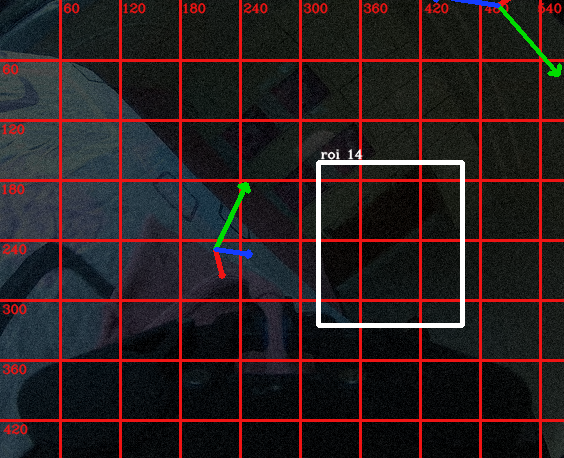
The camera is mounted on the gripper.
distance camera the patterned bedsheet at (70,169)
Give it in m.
~0.25 m
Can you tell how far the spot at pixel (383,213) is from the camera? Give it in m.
~3.33 m
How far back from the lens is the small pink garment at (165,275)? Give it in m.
~0.31 m
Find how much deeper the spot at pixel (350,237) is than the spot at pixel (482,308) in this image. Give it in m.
~1.39 m
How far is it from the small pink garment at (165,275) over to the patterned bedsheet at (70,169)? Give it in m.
~0.19 m
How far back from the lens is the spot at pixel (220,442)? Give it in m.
~0.04 m
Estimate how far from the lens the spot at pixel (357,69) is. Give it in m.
~2.04 m
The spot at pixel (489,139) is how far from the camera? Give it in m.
~2.03 m
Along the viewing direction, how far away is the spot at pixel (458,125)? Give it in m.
~2.27 m
